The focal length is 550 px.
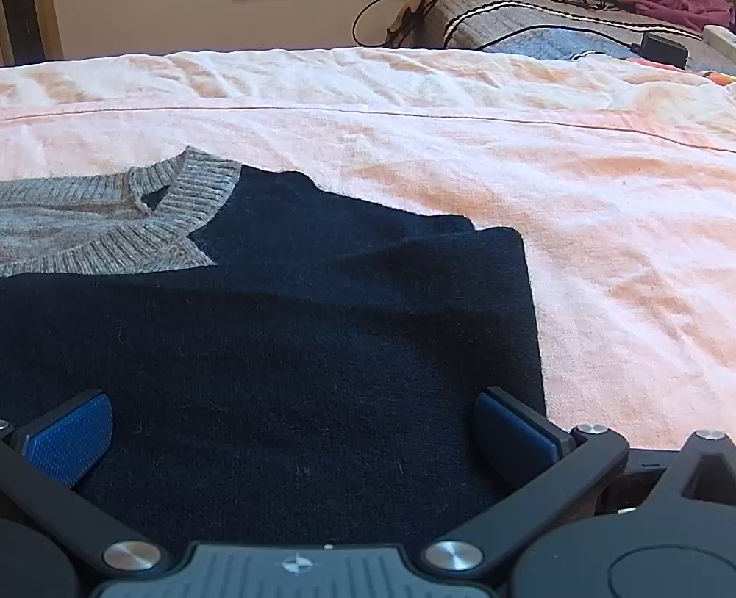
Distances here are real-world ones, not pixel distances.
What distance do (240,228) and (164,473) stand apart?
0.111 metres

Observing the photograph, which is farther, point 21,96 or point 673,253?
point 21,96

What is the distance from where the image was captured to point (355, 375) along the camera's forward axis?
149 millimetres

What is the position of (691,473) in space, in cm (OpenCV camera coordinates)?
(5.5, 2.9, 7.7)

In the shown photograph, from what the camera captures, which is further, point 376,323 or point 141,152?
point 141,152

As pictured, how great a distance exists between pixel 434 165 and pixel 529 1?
0.716 meters

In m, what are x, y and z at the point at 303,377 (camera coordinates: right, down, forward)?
(-0.017, 0.021, 0.147)

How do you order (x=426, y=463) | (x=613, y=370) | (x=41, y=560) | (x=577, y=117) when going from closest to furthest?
(x=41, y=560) < (x=426, y=463) < (x=613, y=370) < (x=577, y=117)

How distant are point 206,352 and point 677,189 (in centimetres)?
24.5

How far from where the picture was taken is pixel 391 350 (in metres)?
0.157

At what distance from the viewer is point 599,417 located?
0.149m

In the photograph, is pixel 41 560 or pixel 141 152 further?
pixel 141 152

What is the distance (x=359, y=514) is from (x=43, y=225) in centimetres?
18.8

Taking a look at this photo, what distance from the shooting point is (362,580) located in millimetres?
57

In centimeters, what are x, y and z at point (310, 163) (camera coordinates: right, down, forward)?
(-2.8, -6.7, 26.6)

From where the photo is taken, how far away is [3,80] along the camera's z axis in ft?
1.280

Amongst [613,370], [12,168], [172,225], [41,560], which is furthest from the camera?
[12,168]

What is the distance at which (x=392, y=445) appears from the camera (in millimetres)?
137

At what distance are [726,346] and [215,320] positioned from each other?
0.175 meters

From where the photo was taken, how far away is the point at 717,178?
266mm

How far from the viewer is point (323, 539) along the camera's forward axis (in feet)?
0.385

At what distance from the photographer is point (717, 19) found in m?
0.861

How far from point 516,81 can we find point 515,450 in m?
0.339
